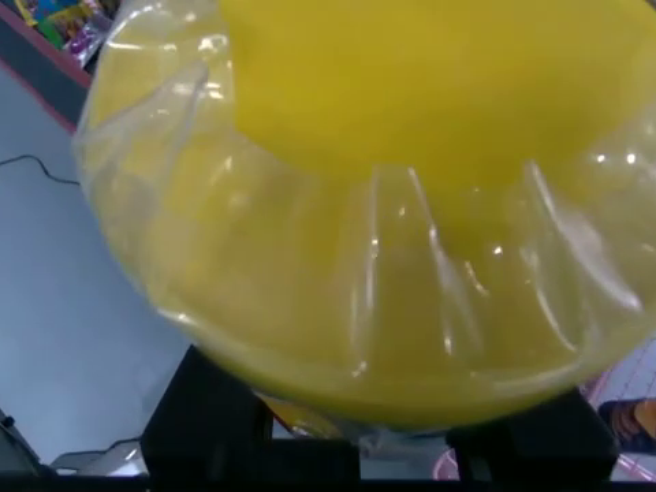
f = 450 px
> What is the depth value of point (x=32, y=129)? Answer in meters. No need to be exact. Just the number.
1.6
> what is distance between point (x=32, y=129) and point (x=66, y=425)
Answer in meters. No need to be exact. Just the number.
1.1
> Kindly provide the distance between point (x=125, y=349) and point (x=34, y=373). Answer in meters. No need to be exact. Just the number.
0.3
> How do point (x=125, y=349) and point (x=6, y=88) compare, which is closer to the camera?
point (x=125, y=349)
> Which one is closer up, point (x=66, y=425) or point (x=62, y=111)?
point (x=66, y=425)
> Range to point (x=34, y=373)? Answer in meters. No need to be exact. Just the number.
1.3
